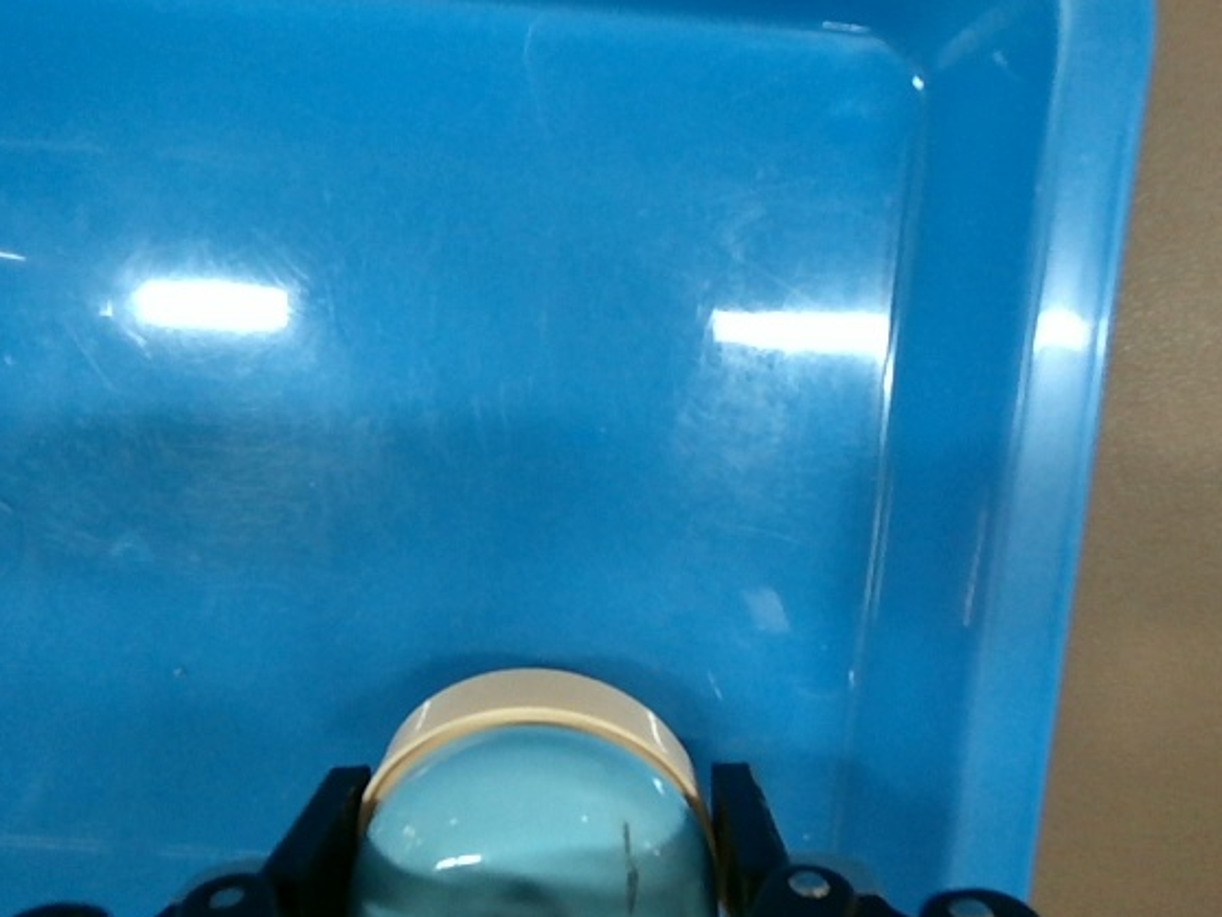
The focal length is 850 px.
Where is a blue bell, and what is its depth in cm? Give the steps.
Location: (540, 839)
Edge pixels: (360, 841), (714, 841)
Span in pixels = 714 - 360 = 354 px
True span: about 5.6 cm
Depth = focal length * true span / span in pixels = 850 * 5.6 / 354 = 13.4 cm
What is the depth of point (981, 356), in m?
0.14
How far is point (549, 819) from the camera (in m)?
0.12
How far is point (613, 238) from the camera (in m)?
0.16
